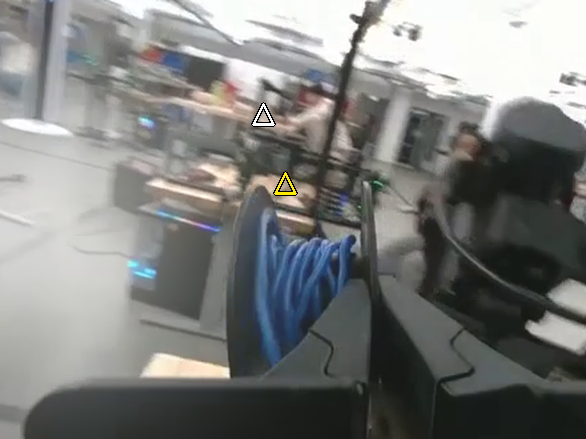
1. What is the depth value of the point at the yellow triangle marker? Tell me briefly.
Looks like 2.50 m.
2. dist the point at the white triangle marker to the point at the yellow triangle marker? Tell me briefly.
1.25 m or so.
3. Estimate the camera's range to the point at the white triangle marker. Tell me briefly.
Approximately 3.55 m.
